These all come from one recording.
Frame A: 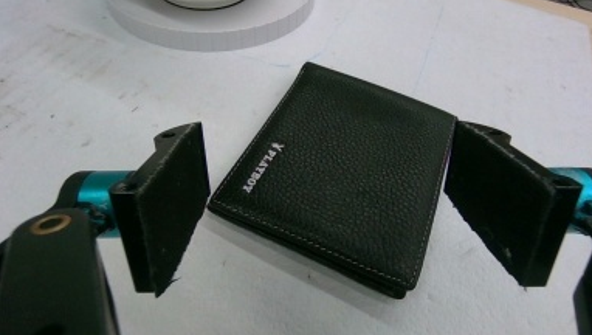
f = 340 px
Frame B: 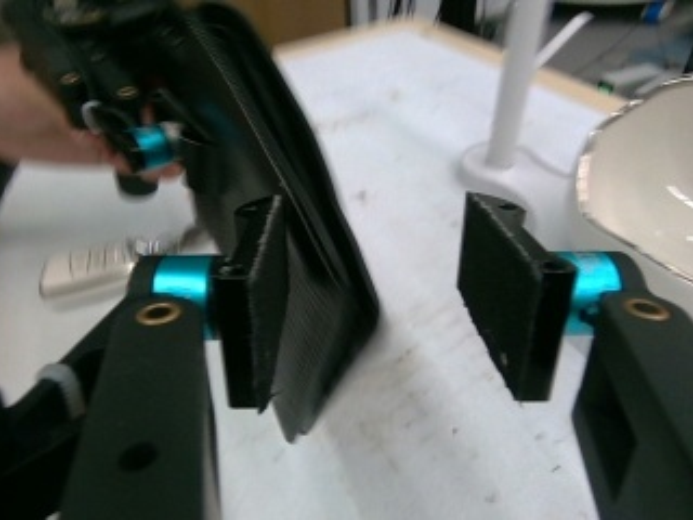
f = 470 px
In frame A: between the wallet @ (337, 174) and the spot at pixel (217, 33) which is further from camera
spot at pixel (217, 33)

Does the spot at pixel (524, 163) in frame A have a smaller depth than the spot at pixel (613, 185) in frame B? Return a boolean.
true

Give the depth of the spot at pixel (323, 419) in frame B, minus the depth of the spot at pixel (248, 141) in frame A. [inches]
1.5

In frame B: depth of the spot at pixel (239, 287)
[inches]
3.1

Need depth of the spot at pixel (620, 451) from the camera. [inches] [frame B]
2.8

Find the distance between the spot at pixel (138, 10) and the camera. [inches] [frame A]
9.3

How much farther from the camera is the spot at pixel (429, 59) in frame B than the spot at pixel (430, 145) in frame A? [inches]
13.5

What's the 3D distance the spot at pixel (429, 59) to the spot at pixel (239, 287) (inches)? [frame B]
20.0

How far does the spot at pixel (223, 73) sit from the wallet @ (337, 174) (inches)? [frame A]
4.3

